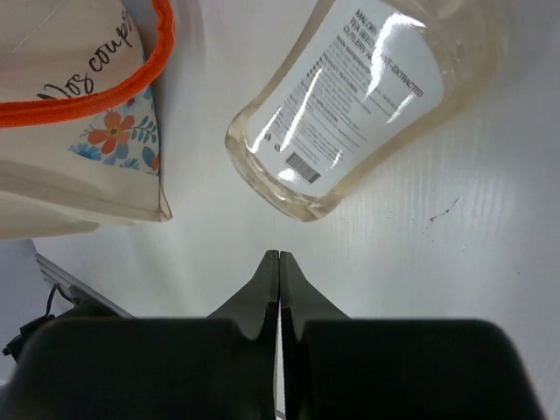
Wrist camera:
Query: Find the distance between the spot at pixel x=117, y=22 and the camera. Answer in m.
Result: 0.233 meters.
Query: depth of the spot at pixel x=96, y=156
Answer in m.
Result: 0.306 meters.
Query: Depth to the spot at pixel x=10, y=159, please. Answer in m.
Result: 0.253 meters.
Query: Depth estimate for the spot at pixel x=29, y=403, please. Answer in m.
Result: 0.029 meters.
Query: What distance separates the spot at pixel x=63, y=286 from the camera in m?
Result: 0.804 meters.
Query: Of the spot at pixel x=221, y=118 and the spot at pixel x=109, y=295, which sits deeper in the scene?
Result: The spot at pixel x=109, y=295.
